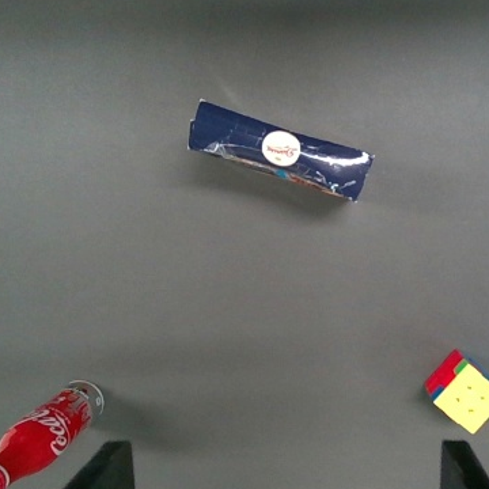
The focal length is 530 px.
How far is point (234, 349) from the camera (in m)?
0.60
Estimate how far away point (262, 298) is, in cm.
59.0
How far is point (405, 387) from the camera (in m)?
0.60
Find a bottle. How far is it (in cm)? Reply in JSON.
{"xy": [29, 446], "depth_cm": 48.0}
